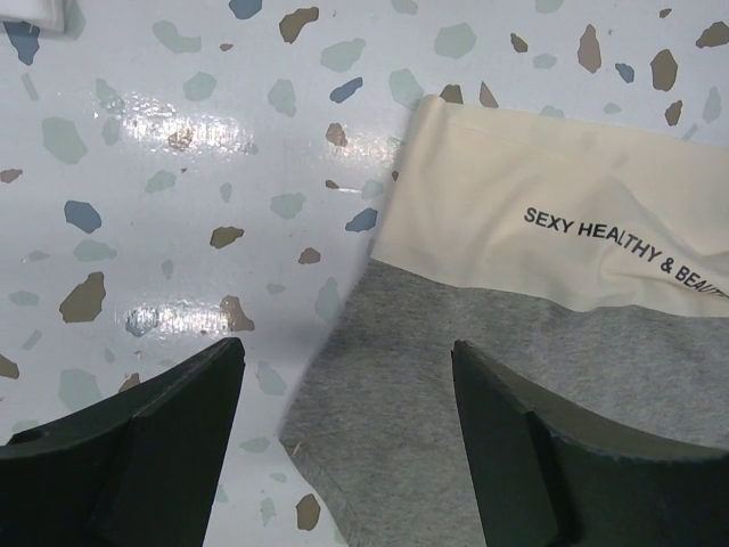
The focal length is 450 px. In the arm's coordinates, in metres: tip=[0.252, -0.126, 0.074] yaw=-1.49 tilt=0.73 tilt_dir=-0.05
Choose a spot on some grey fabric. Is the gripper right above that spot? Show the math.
Grey fabric: pixel (370, 433)
Going straight down, the gripper lands at: (336, 313)
Gap right in the image ≈ 0.016 m
Gap up in the image ≈ -0.061 m
Image right, in the arm's axes = (cos(yaw), sin(yaw)) = (cos(-1.49), sin(-1.49)) = (0.081, -0.997)
Image up, in the arm's axes = (-sin(yaw), cos(yaw)) = (0.997, 0.081)
Move = gap right · image right + gap up · image up = 0.016 · (0.081, -0.997) + (-0.061) · (0.997, 0.081) = (-0.060, -0.021) m
New position = tip + move = (0.252, -0.126) + (-0.060, -0.021) = (0.192, -0.147) m
Length of the move = √((-0.060)² + (-0.021)²) = 0.064 m
Lined up (within 0.02 m)? 0.064 ≥ 0.02, so no
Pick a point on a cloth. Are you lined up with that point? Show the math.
Cloth: pixel (494, 255)
Going straight down, the gripper lands at: (336, 313)
Gap right in the image ≈ 0.076 m
Gap up in the image ≈ 0.027 m
Image right, in the arm's axes = (cos(yaw), sin(yaw)) = (cos(-1.49), sin(-1.49)) = (0.081, -0.997)
Image up, in the arm's axes = (-sin(yaw), cos(yaw)) = (0.997, 0.081)
Move = gap right · image right + gap up · image up = 0.076 · (0.081, -0.997) + 0.027 · (0.997, 0.081) = (0.033, -0.074) m
New position = tip + move = (0.252, -0.126) + (0.033, -0.074) = (0.285, -0.200) m
Length of the move = √(0.033² + (-0.074)²) = 0.081 m
Lined up (within 0.02 m)? 0.081 ≥ 0.02, so no
